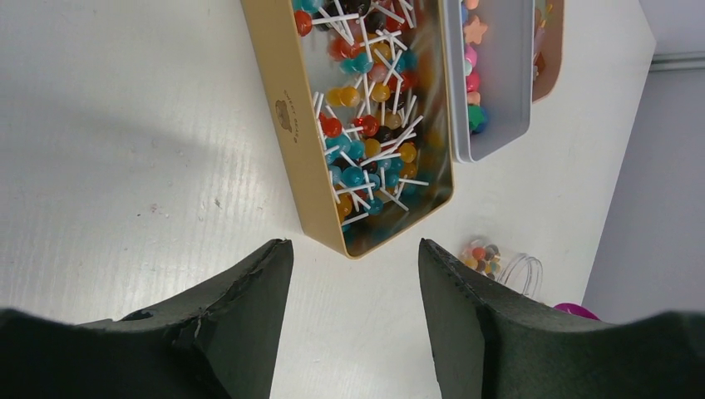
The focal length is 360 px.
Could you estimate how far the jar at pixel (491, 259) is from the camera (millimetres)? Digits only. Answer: 431
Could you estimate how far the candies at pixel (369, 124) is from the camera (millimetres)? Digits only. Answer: 266
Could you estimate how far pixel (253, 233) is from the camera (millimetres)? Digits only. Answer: 239
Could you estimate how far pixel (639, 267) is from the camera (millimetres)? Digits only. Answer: 764
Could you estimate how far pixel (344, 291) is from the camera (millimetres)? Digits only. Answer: 305
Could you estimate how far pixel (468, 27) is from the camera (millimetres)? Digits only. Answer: 311
